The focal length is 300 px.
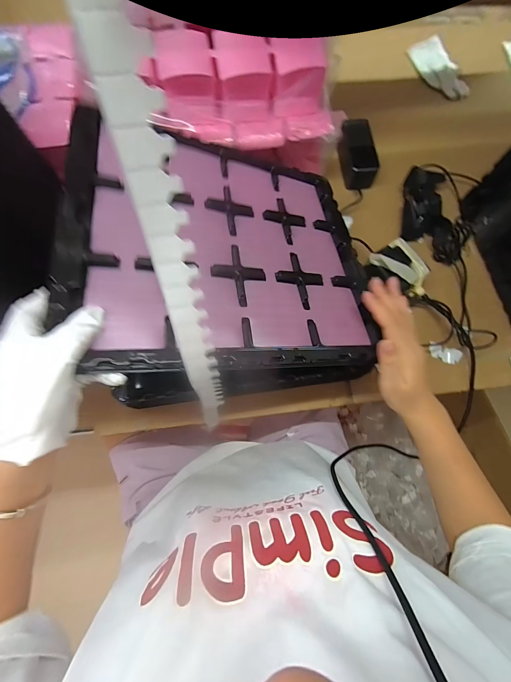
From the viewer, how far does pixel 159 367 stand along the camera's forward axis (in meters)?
0.286

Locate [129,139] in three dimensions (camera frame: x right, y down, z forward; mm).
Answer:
(-66, -105, 156)

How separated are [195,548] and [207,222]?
0.350 meters

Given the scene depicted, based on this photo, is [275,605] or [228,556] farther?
[228,556]

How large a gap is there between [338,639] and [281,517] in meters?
0.104

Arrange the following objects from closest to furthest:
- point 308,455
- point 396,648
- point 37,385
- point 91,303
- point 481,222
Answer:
point 396,648
point 37,385
point 91,303
point 308,455
point 481,222

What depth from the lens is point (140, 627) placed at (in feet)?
0.698

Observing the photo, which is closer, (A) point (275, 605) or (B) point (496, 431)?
(A) point (275, 605)

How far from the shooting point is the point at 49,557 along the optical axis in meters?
0.528

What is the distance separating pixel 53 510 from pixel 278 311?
0.534 meters

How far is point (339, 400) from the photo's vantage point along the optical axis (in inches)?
18.52

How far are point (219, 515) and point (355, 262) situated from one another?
0.365m

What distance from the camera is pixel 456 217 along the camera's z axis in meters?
0.572

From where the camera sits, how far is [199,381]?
315 millimetres

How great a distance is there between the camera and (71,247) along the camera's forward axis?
0.299 meters

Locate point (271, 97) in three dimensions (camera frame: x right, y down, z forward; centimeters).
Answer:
(2.5, -37.0, 45.5)

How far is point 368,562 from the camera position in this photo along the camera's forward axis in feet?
0.765

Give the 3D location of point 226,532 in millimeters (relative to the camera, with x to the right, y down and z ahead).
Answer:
(-27, 174, 273)

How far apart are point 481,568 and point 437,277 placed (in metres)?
0.432

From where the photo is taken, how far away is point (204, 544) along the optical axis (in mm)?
259

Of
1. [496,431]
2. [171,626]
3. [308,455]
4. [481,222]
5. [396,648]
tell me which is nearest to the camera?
[396,648]

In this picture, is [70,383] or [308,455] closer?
[70,383]

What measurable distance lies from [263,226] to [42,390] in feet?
1.039
